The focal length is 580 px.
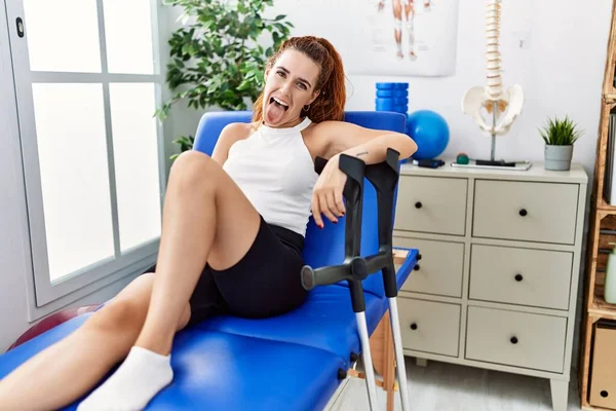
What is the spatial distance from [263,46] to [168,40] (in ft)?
1.34

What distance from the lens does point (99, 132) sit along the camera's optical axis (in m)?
2.15

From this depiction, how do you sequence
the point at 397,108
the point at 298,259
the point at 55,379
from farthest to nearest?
the point at 397,108 > the point at 298,259 > the point at 55,379

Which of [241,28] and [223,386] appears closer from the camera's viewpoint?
[223,386]

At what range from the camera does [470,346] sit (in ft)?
6.90

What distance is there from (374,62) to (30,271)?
1.52 meters

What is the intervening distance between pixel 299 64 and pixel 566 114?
4.06 ft

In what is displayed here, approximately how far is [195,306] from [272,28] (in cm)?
135

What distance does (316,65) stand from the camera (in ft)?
4.97

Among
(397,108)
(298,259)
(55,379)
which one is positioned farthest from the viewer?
(397,108)

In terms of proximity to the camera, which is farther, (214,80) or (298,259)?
(214,80)

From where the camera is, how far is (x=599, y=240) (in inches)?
82.7

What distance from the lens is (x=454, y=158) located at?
2338mm

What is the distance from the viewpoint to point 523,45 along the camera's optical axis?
2213 mm

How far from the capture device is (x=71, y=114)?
2012 millimetres

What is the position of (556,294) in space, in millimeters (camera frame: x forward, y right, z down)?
(1973, 848, 302)

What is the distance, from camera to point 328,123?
1539mm

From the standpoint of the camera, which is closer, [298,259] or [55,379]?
[55,379]

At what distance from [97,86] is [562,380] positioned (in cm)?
195

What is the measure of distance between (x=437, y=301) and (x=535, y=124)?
2.60 ft

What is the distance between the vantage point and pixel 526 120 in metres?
2.26

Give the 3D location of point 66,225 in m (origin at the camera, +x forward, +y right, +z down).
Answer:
(2.03, -0.85, 0.07)

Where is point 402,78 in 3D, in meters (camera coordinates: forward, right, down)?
(2.38, 0.39, -0.52)
